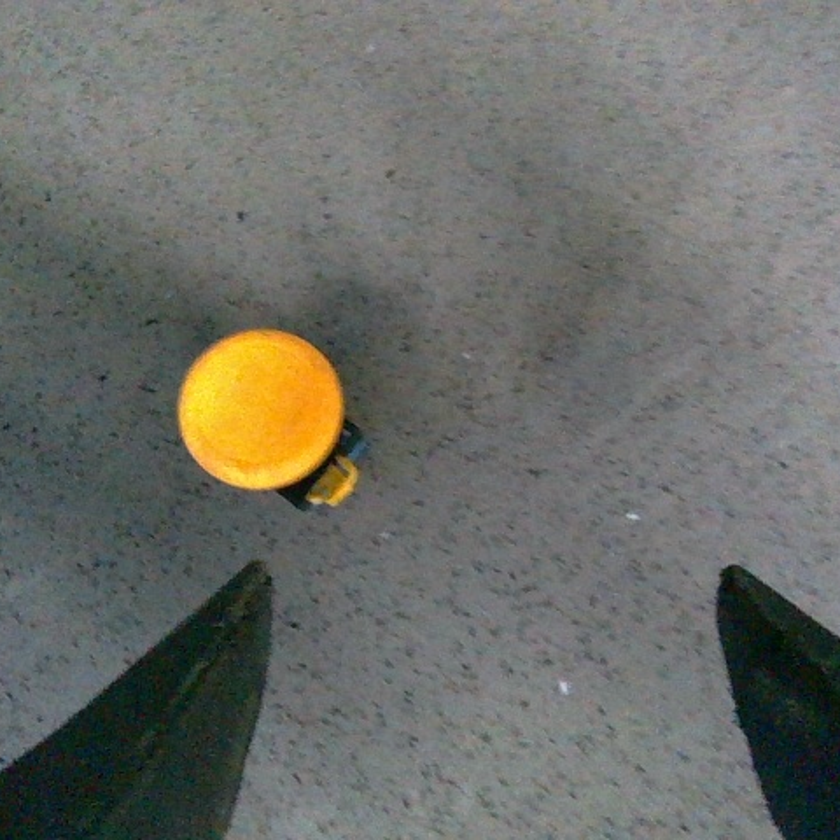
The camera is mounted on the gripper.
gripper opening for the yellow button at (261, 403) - 0.038 meters
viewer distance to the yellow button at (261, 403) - 0.161 meters
